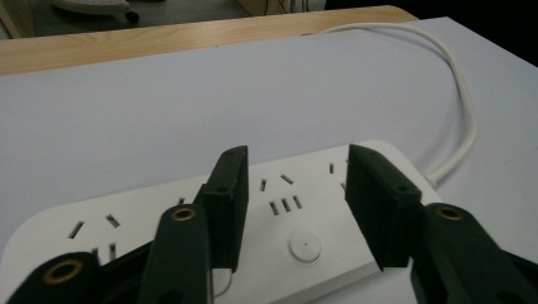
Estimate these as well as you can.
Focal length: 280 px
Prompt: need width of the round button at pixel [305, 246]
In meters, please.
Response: 0.014 meters

